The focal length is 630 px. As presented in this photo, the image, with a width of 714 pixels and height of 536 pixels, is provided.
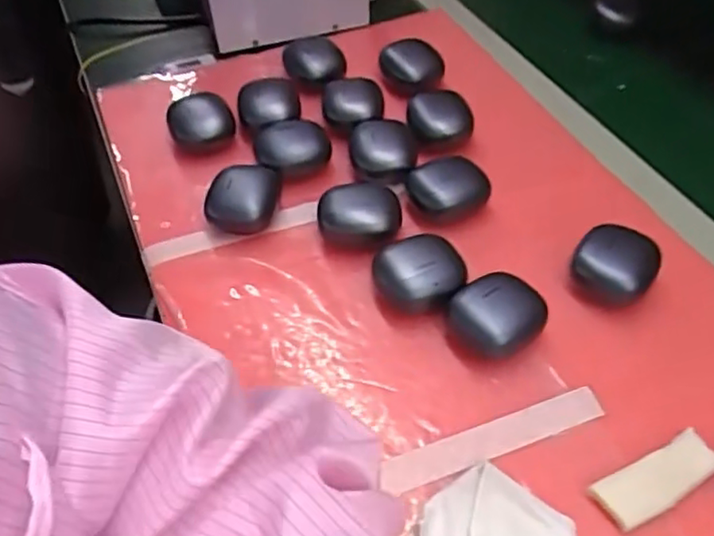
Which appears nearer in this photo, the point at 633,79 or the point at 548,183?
the point at 548,183

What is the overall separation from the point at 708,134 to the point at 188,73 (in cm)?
133.0

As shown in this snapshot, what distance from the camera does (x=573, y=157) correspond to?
446 mm

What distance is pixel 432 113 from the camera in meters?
0.507

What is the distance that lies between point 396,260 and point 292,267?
7.7 cm

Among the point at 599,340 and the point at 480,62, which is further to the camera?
the point at 480,62

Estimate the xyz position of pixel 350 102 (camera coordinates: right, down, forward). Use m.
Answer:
(-0.005, -0.134, 0.511)

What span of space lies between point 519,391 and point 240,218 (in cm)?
21.7

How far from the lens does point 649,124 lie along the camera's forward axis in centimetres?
145.7

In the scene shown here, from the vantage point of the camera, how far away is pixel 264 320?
0.400 m

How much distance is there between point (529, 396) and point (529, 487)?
0.174 feet

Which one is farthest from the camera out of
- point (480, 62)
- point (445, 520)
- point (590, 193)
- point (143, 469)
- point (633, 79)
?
point (633, 79)

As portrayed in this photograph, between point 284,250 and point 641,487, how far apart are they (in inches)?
10.36

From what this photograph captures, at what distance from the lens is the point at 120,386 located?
0.820 feet

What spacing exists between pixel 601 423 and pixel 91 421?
0.264m

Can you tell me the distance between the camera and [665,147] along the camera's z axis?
1499mm

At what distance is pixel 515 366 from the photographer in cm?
37.0

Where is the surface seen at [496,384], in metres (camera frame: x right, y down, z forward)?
(0.081, 0.068, 0.365)

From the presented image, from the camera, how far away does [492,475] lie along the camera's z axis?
1.075 ft

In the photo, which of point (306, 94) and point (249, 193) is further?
point (306, 94)

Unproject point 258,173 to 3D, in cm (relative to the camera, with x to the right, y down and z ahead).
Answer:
(-7.2, -6.9, 46.3)

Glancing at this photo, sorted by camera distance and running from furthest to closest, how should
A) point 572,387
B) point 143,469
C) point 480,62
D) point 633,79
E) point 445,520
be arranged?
1. point 633,79
2. point 480,62
3. point 572,387
4. point 445,520
5. point 143,469

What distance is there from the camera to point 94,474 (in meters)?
0.232
